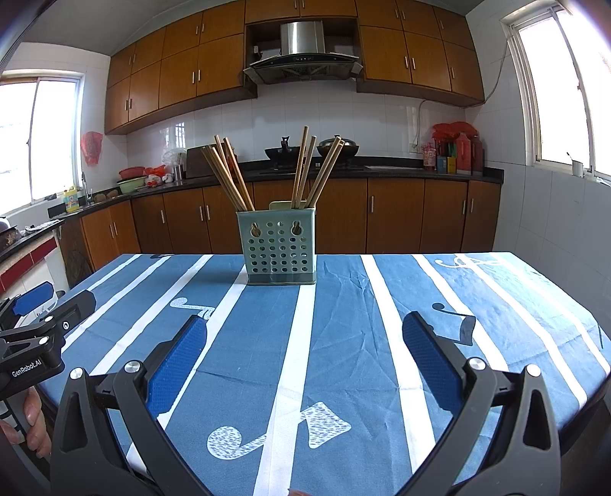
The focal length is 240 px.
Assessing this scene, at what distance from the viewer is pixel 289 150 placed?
1.531m

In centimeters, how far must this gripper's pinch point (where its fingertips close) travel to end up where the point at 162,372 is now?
8.3

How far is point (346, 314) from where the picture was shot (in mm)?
340

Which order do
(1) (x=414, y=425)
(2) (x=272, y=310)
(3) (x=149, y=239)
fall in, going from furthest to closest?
(3) (x=149, y=239) > (2) (x=272, y=310) > (1) (x=414, y=425)

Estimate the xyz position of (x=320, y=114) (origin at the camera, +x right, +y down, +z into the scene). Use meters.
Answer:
(0.132, -1.144, 1.789)

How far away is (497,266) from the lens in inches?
17.37

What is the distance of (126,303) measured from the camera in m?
0.354

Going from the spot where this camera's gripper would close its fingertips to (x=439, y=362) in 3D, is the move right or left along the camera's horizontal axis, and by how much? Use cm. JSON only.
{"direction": "right", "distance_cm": 4.9}

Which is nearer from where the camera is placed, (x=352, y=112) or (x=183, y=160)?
(x=352, y=112)

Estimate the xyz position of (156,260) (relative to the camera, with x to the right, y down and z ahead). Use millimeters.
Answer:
(-404, 34, 548)

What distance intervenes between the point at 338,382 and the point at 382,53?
78.18 inches

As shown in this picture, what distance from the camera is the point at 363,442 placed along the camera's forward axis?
0.153 metres

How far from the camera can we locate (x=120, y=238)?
145.9cm

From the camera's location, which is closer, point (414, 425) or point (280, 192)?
point (414, 425)

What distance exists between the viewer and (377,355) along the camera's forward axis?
10.05 inches

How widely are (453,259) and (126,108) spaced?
8.696ft

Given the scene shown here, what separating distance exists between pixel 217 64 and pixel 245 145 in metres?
0.794

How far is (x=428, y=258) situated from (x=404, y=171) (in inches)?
46.41

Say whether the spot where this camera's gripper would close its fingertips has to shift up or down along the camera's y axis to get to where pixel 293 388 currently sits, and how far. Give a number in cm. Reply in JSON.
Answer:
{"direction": "down", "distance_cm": 11.3}

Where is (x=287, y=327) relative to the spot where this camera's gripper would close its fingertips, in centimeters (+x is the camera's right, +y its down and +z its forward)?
(-2.6, 7.4, 18.8)

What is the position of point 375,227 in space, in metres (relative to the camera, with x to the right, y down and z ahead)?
(0.470, -0.140, 1.545)

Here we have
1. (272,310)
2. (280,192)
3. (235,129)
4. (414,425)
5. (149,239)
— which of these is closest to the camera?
(414,425)

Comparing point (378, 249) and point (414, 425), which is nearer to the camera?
point (414, 425)

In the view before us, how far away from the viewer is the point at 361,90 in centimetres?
163.1

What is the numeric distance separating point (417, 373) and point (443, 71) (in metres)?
2.095

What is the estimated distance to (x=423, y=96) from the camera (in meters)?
1.565

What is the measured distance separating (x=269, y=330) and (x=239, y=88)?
179.9 cm
